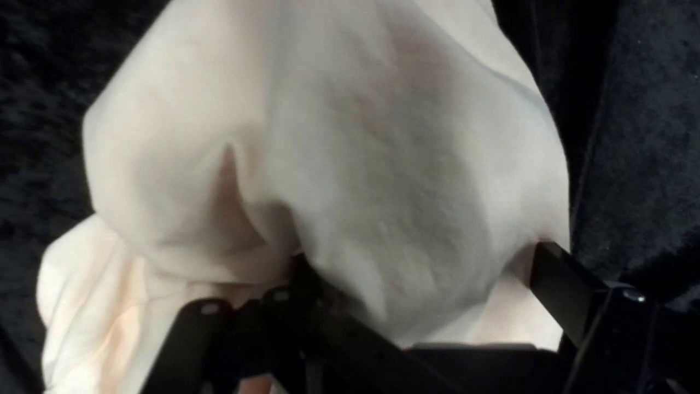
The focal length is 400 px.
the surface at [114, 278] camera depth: 0.15m
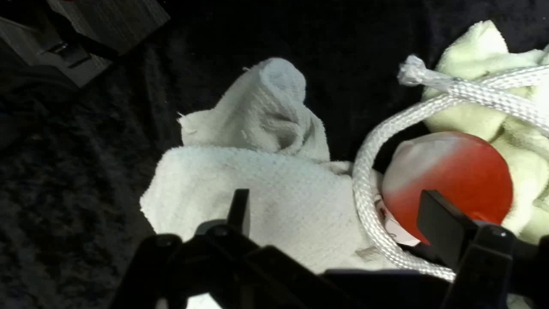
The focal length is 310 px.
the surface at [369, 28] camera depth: 0.24m
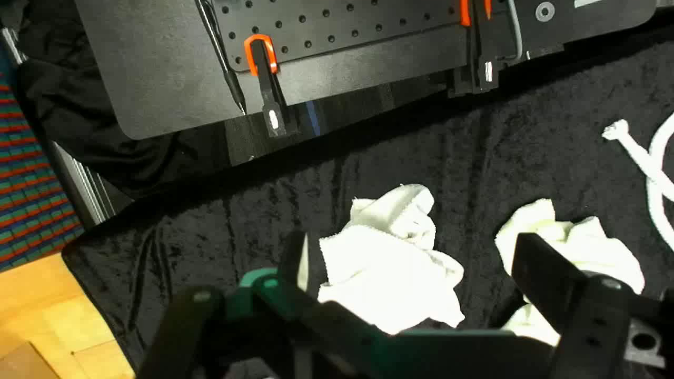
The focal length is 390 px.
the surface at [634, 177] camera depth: 0.47m
